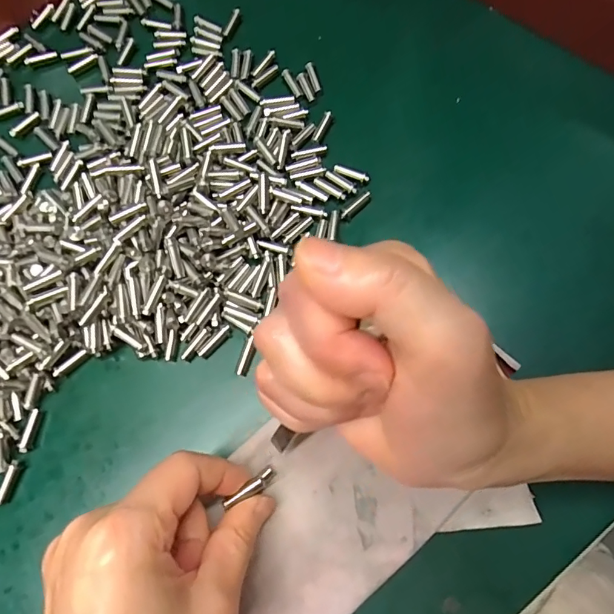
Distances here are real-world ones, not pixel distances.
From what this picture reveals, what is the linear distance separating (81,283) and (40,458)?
0.295 feet

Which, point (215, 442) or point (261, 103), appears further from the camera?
point (261, 103)

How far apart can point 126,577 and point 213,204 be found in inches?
7.04

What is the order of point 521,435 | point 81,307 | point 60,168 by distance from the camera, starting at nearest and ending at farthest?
point 521,435 → point 81,307 → point 60,168

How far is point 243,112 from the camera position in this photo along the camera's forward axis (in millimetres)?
276

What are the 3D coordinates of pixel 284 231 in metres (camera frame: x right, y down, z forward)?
(-0.012, -0.042, 0.254)

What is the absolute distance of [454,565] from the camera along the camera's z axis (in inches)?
8.18

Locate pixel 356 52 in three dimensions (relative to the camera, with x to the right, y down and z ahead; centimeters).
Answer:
(4.4, -22.4, 40.9)

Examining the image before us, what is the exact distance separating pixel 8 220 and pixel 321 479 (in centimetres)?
22.0

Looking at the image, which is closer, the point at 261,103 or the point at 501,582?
the point at 501,582

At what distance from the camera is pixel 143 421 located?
0.241 meters

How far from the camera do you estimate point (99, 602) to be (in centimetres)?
14.3

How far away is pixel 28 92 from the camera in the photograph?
0.950 ft

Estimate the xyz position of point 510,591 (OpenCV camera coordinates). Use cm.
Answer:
(8.8, 12.4, 20.2)

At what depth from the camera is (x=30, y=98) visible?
0.288 metres

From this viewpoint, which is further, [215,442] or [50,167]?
[50,167]

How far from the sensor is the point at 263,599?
0.675ft

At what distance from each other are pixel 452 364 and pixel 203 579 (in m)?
0.122

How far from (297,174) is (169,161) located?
0.239ft

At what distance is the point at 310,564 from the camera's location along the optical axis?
207 mm

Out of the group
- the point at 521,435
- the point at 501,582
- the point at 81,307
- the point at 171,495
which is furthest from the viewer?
the point at 81,307

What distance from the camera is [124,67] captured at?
292 millimetres

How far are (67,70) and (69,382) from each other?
0.649 feet
